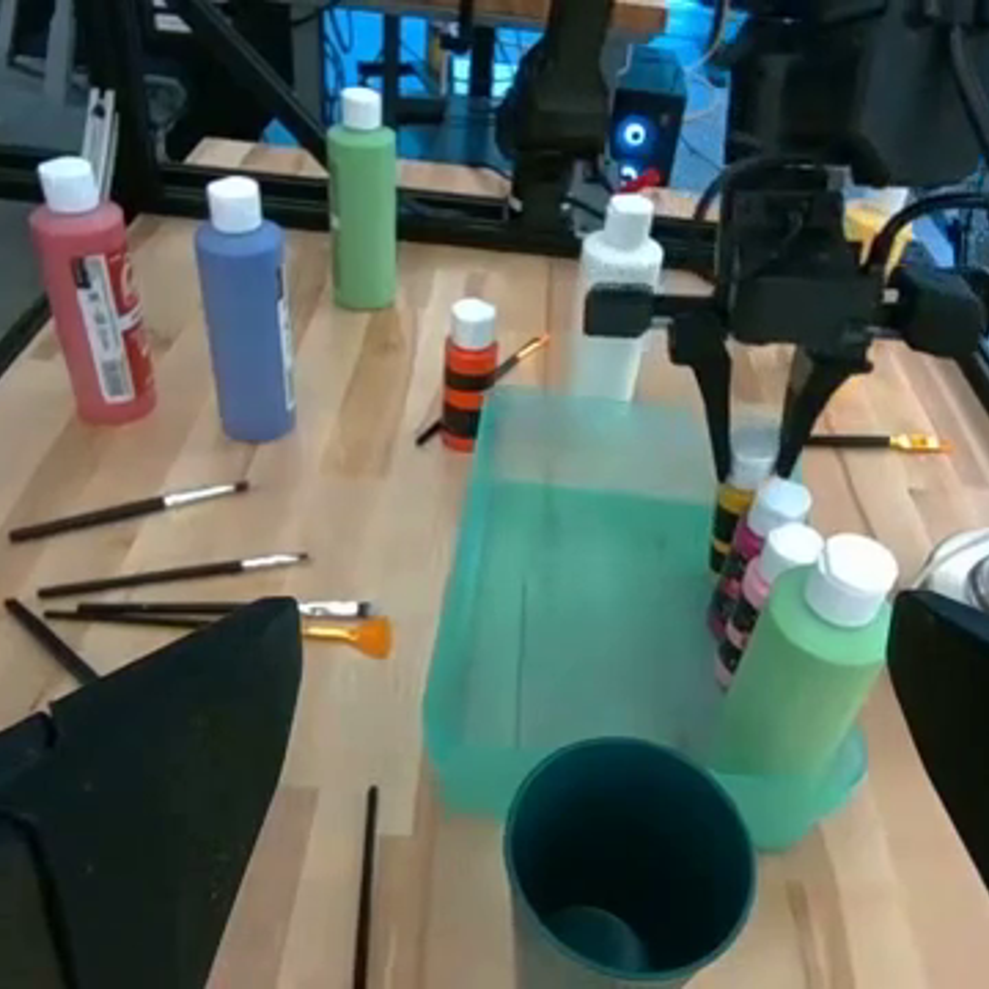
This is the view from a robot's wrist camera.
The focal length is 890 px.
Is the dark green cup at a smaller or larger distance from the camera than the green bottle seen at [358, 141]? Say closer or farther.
closer
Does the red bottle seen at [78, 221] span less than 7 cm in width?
yes
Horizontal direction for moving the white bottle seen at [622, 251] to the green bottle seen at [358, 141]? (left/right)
left
